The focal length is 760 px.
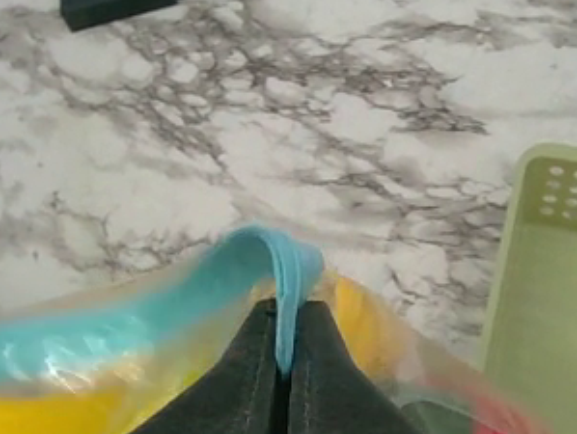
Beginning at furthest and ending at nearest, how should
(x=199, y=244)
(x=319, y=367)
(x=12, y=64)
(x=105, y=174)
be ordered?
(x=12, y=64), (x=105, y=174), (x=199, y=244), (x=319, y=367)

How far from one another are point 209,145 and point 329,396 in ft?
1.71

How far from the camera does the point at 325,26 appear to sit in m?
0.64

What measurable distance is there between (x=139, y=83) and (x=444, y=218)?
0.28m

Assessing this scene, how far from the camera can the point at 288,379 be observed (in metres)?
0.10

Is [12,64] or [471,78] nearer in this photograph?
[471,78]

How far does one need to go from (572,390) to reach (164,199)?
1.059ft

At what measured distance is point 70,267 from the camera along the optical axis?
1.882 ft

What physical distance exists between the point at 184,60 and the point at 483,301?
0.33 m

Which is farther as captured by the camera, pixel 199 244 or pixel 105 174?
pixel 105 174

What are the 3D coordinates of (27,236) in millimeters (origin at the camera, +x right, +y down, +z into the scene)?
(-200, 15, 594)

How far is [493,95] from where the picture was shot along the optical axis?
58.0 centimetres

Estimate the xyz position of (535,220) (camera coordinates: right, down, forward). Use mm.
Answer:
(170, 3, 512)

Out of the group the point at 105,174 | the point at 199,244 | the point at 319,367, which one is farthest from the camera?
the point at 105,174

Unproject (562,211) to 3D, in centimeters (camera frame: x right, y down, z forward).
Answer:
(18.3, -0.4, 49.5)

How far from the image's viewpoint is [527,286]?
49.9 cm

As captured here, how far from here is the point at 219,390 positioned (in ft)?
0.32

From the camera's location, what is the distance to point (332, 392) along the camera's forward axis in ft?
0.31

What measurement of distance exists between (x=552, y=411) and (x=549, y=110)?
9.07 inches

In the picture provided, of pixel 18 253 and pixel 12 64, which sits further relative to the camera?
pixel 12 64

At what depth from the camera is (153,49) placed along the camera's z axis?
26.13 inches

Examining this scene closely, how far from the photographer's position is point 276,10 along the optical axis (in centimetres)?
66.0

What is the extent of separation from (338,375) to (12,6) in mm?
707
